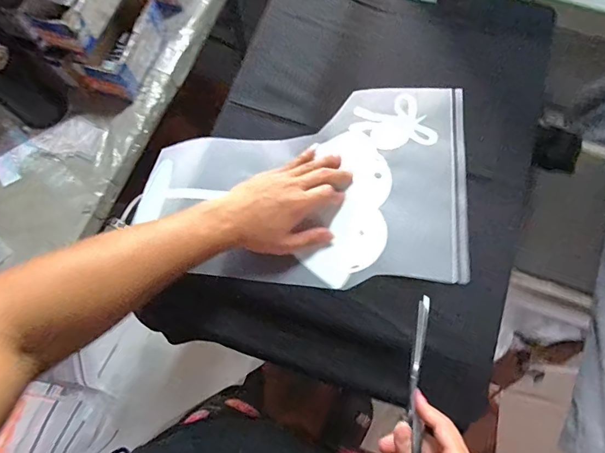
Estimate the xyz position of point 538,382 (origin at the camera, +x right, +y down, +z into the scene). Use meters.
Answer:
(0.724, 0.479, 1.231)

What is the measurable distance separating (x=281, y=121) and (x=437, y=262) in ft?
0.894

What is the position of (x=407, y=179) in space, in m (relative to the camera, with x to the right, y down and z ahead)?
(0.132, -0.058, 0.507)

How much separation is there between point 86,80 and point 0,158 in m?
0.191

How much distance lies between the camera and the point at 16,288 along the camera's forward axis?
292 mm

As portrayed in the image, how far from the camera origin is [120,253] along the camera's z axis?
0.354 metres

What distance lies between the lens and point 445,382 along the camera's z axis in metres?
0.480

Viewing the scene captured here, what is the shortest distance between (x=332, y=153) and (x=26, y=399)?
54.6 cm

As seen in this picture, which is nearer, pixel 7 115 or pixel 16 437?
pixel 16 437

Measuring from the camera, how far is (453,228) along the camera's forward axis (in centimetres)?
48.2

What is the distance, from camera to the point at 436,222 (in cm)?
48.7

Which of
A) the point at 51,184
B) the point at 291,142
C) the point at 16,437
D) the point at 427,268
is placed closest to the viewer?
the point at 427,268

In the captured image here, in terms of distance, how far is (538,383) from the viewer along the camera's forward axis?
123.1 centimetres

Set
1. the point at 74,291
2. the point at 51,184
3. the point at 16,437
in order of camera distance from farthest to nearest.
the point at 51,184
the point at 16,437
the point at 74,291

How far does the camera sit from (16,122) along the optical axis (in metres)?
0.685

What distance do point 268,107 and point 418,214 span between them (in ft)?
0.797

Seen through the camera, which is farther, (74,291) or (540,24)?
(540,24)

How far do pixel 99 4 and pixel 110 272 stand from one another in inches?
19.08

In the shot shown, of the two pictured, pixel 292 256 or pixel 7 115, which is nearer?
pixel 292 256

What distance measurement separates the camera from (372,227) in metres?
0.490

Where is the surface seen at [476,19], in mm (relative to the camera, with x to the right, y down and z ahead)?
(265, -314, 611)

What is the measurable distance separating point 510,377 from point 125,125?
1285 millimetres

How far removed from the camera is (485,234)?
480 millimetres
